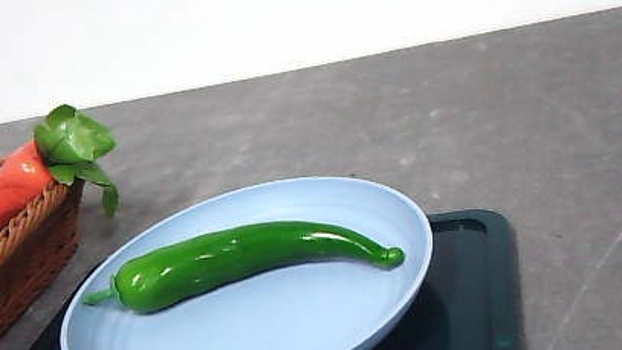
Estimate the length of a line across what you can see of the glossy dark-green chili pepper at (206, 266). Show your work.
True size ≈ 14.4 cm
Edges: (111, 284), (367, 237)
Size in pixels = √((367 - 111)² + (284 - 237)²) = 260 px
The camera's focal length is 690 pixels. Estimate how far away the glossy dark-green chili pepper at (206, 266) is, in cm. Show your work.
Depth = focal length × true size / size in pixels = 690 × 14.4 / 260 = 38.2 cm
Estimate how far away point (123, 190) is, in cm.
57.4
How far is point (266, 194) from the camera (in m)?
0.440
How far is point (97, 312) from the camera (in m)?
0.387
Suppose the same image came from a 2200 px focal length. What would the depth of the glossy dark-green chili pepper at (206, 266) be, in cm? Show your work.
Depth = focal length × true size / size in pixels = 2200 × 14.4 / 260 = 121.8 cm
